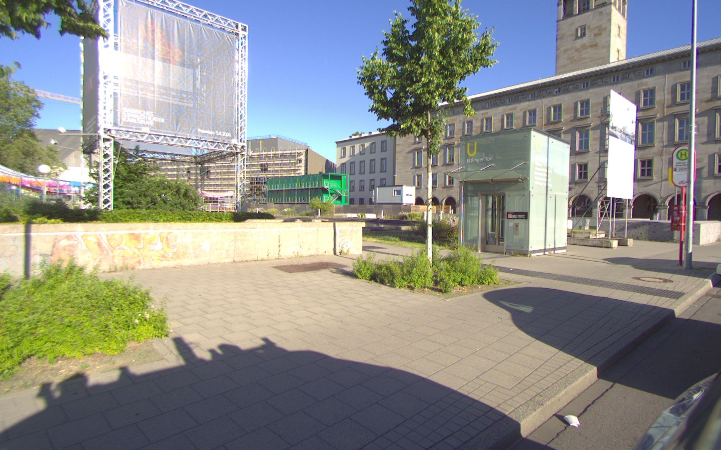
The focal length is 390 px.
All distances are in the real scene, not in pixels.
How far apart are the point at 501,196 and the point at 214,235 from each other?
33.7 ft

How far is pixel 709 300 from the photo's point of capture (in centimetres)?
735

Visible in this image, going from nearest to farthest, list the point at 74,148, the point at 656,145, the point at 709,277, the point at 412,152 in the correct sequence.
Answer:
the point at 709,277 → the point at 74,148 → the point at 656,145 → the point at 412,152

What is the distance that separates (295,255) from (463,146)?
8197 millimetres

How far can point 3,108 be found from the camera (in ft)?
182

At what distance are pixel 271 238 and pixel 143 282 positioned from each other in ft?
12.3

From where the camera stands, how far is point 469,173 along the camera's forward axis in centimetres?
1439

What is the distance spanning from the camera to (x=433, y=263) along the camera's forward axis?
8.50 meters

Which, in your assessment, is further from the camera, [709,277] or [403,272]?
[709,277]

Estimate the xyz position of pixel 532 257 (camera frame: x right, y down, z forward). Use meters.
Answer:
(5.48, 0.99, 12.60)

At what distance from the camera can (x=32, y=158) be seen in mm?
59720

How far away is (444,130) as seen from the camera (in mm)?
8359

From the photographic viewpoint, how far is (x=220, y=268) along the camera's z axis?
8393 mm

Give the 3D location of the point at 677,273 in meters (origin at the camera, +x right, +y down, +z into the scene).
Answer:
(7.68, 1.14, 9.59)

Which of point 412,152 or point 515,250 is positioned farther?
point 412,152

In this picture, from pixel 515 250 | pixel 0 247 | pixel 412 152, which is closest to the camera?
pixel 0 247

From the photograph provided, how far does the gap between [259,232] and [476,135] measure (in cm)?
911

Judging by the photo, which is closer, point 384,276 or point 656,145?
point 384,276

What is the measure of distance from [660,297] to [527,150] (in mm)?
7320

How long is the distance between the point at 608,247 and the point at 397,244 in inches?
371

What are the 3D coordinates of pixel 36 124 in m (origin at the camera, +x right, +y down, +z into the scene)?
(-53.38, -15.90, 64.30)

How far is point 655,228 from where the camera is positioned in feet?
80.0

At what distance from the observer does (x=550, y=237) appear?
1426 centimetres
